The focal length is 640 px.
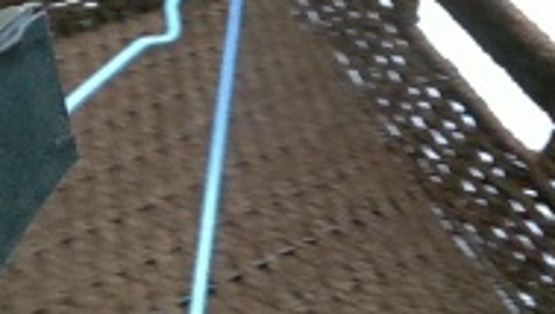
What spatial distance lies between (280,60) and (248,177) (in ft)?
0.257

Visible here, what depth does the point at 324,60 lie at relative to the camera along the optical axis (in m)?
0.352

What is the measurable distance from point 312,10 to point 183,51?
0.255ft

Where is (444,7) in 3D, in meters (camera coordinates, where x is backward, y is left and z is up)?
(-0.247, -0.067, 0.060)

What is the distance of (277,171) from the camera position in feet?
1.017

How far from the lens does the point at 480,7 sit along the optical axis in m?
0.226

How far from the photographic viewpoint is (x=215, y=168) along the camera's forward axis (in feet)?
1.002

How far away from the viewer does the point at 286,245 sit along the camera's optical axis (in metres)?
0.289

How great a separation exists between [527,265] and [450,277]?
0.116 ft

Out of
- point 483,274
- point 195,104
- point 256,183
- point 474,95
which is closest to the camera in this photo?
point 474,95

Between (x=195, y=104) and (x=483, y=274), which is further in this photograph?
(x=195, y=104)

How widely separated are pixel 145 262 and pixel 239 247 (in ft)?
0.132

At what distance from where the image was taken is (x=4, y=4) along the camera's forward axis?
1.109ft

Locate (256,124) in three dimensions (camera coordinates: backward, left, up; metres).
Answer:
(-0.325, 0.010, 0.017)

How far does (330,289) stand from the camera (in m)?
0.278

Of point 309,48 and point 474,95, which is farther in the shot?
point 309,48

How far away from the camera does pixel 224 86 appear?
0.333 metres

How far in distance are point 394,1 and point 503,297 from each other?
0.456ft

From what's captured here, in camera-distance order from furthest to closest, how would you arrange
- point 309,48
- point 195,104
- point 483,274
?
point 309,48, point 195,104, point 483,274

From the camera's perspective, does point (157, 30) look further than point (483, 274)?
Yes

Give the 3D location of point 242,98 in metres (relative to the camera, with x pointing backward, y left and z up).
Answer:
(-0.334, 0.018, 0.031)

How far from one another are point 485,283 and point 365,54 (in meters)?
0.125

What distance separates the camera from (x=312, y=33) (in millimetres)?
364
